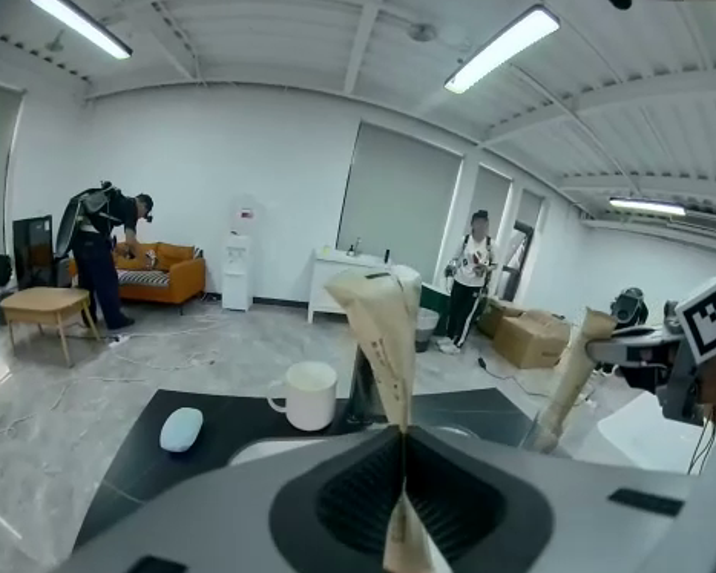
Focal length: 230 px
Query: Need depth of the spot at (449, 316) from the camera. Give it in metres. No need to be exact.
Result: 2.53
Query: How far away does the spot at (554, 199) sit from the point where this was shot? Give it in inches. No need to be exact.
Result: 125
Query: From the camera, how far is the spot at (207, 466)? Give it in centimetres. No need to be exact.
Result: 26
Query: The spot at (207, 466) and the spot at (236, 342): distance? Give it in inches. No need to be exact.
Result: 77
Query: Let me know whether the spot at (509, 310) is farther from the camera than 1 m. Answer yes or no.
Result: Yes.
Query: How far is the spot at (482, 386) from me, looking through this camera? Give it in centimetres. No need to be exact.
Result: 177
